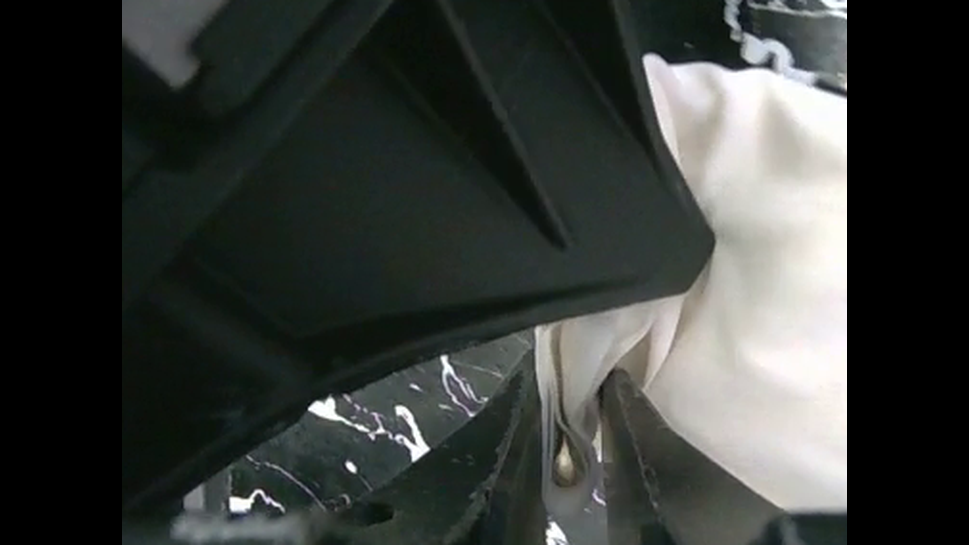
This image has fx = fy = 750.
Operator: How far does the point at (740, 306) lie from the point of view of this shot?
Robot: By my estimate, the point at (740, 306) is 132 millimetres from the camera.
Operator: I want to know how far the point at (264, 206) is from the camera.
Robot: By my estimate, the point at (264, 206) is 74 millimetres from the camera.
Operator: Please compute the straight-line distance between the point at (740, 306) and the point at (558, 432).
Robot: The real-world distance between the point at (740, 306) and the point at (558, 432) is approximately 51 millimetres.
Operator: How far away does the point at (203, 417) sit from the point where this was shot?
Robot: The distance from the camera to the point at (203, 417) is 68 millimetres.
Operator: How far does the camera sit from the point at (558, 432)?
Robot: In this image, the depth of the point at (558, 432) is roughly 162 millimetres.
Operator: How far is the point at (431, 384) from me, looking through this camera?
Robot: Looking through the camera, the point at (431, 384) is about 191 millimetres away.
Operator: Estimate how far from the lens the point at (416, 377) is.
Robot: The point at (416, 377) lies at roughly 194 millimetres from the camera.
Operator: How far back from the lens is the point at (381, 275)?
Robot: In camera coordinates, the point at (381, 275) has a depth of 84 millimetres.
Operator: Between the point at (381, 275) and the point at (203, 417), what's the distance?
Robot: A straight line from the point at (381, 275) to the point at (203, 417) would be 24 millimetres long.
